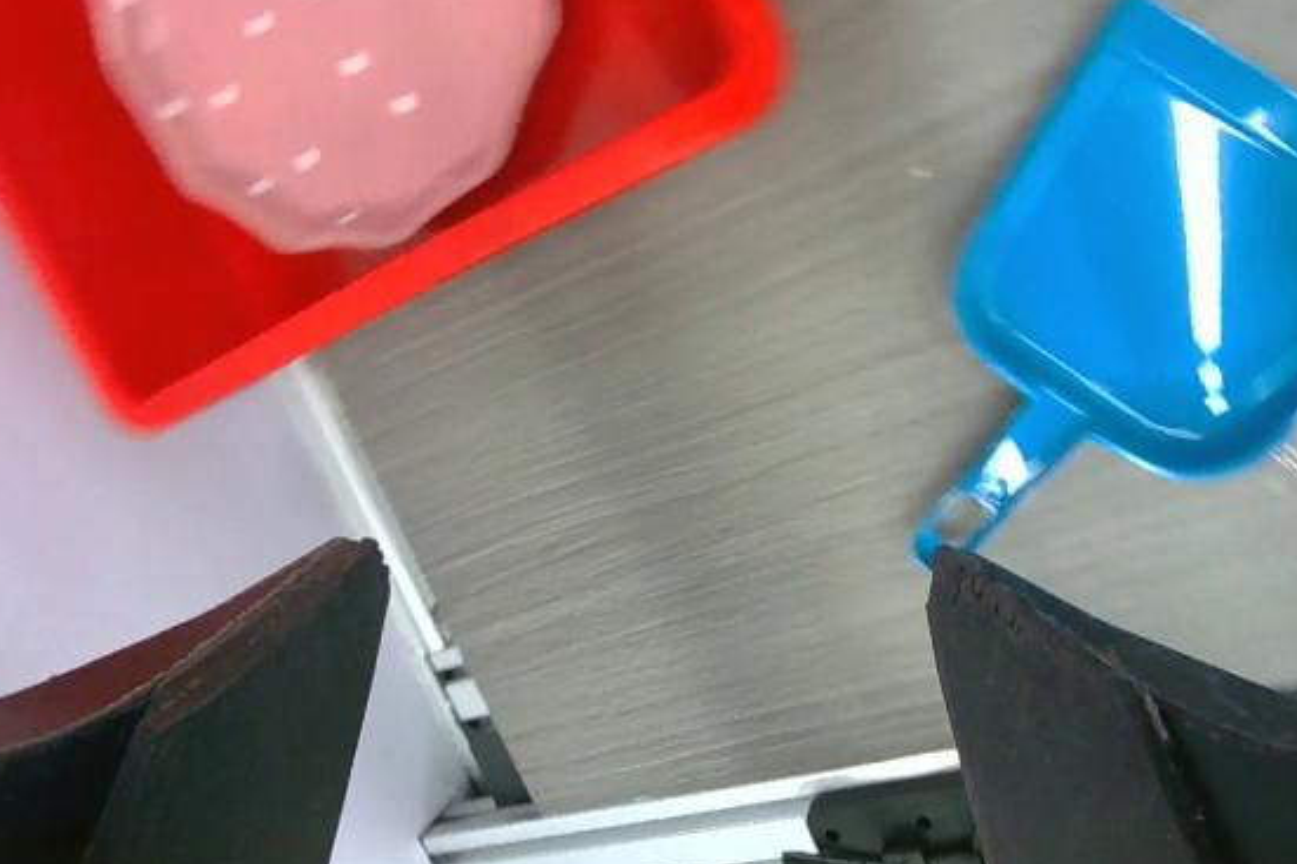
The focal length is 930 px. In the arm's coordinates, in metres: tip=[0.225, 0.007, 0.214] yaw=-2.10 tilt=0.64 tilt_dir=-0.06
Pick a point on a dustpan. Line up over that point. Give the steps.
Dustpan: pixel (1199, 253)
Spot straight below the gripper: (845, 334)
Offset right in the picture ≈ 0.110 m
Offset up in the picture ≈ 0.034 m
Picture right, in the arm's axes = (cos(yaw), sin(yaw)) = (cos(-2.10), sin(-2.10)) = (-0.505, -0.863)
Picture up, in the arm's axes = (-sin(yaw), cos(yaw)) = (0.863, -0.505)
Move = offset right × picture right + offset up × picture up = 0.110 × (-0.505, -0.863) + 0.034 × (0.863, -0.505) = (-0.026, -0.112) m
New position = tip + move = (0.225, 0.007) + (-0.026, -0.112) = (0.199, -0.105) m
Distance to move = √((-0.026)² + (-0.112)²) = 0.115 m
Lined up before moving (within 0.02 m)? 0.115 ≥ 0.02, so no
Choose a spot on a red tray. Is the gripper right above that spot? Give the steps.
Red tray: pixel (177, 311)
Spot straight below the gripper: (845, 334)
Offset right in the picture ≈ -0.268 m
Offset up in the picture ≈ -0.001 m
Picture right, in the arm's axes = (cos(yaw), sin(yaw)) = (cos(-2.10), sin(-2.10)) = (-0.505, -0.863)
Picture up, in the arm's axes = (-sin(yaw), cos(yaw)) = (0.863, -0.505)
Move = offset right × picture right + offset up × picture up = -0.268 × (-0.505, -0.863) + (-0.001) × (0.863, -0.505) = (0.134, 0.232) m
New position = tip + move = (0.225, 0.007) + (0.134, 0.232) = (0.359, 0.239) m
Distance to move = √(0.134² + 0.232²) = 0.268 m
Lined up (within 0.02 m)? 0.268 ≥ 0.02, so no
